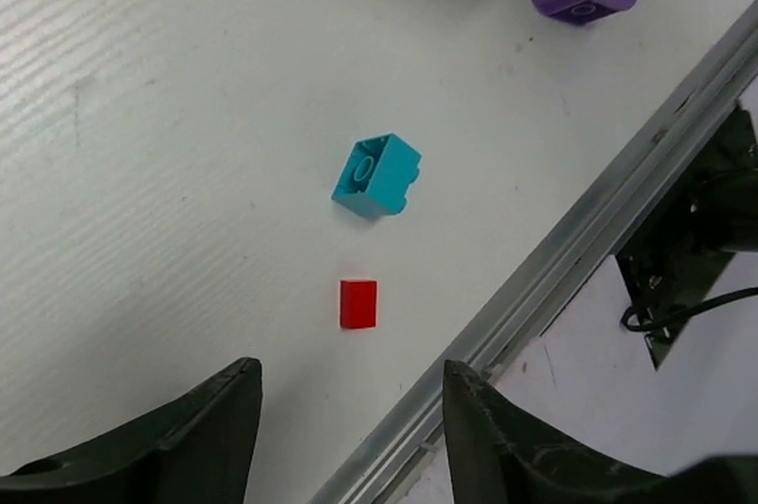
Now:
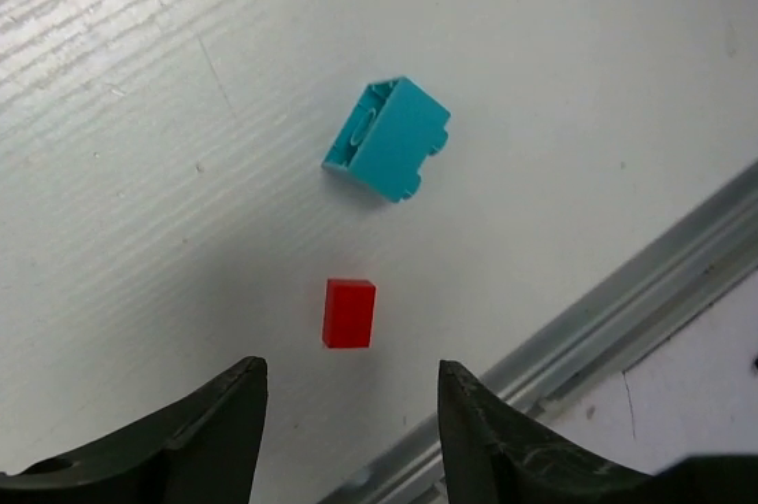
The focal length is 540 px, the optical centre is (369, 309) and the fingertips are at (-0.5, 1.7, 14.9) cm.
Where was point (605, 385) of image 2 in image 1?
[530, 346]
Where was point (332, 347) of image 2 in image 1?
[348, 329]
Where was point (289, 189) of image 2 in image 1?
[311, 216]
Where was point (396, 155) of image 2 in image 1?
[392, 185]
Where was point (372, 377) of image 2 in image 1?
[376, 352]
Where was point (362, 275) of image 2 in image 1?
[365, 274]
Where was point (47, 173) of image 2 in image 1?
[148, 211]
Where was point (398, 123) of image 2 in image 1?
[391, 164]
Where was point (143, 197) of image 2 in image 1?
[217, 227]
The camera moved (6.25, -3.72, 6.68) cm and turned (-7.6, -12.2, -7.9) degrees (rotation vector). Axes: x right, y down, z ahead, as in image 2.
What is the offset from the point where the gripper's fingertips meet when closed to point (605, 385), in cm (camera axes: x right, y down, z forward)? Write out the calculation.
In image 1: (530, 346)
Lens distortion: small
Corrected for the turn = (530, 346) rotated by (7.6, 12.2, 7.9) degrees = (662, 306)
Parallax in y = 306 - 385 = -79 px
Pixels from centre = 306 - 309 = -3 px
Depth = (focal length * move down - pixels from centre * move ahead) / parallax = (540 * (-3.72) - (-3) * 6.68) / (-79) = (-2008.8 - (-20.04)) / (-79) = -1988.76 / (-79) = 25.2 cm
Right of the camera = (x - centre x) * depth / focal length = (605 - 369) * 25.2 / 540 = 11.0 cm
Down from the camera = (y - centre y) * depth / focal length = (385 - 309) * 25.2 / 540 = 3.5 cm
From the fingertips = (right, down, depth) - fingertips = (11.0, 3.5, 25.2) - (-0.5, 1.7, 14.9) = (11.5, 1.8, 10.3) cm
Between the fingers? no
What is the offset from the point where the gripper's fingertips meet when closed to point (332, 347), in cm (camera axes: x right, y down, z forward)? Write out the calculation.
In image 1: (348, 329)
Lens distortion: small
Corrected for the turn = (348, 329) rotated by (7.6, 12.2, 7.9) degrees = (466, 262)
Parallax in x = 466 - 332 = 134 px
Pixels from centre = 466 - 369 = 97 px
Depth = (focal length * move right - pixels from centre * move ahead) / parallax = (540 * 6.25 - 97 * 6.68) / 134 = (3375 - 647.96) / 134 = 2727.04 / 134 = 20.4 cm
Right of the camera = (x - centre x) * depth / focal length = (332 - 369) * 20.4 / 540 = -1.4 cm
Down from the camera = (y - centre y) * depth / focal length = (347 - 309) * 20.4 / 540 = 1.4 cm
From the fingertips = (right, down, depth) - fingertips = (-1.4, 1.4, 20.4) - (-0.5, 1.7, 14.9) = (-0.9, -0.3, 5.5) cm
Between the fingers? no
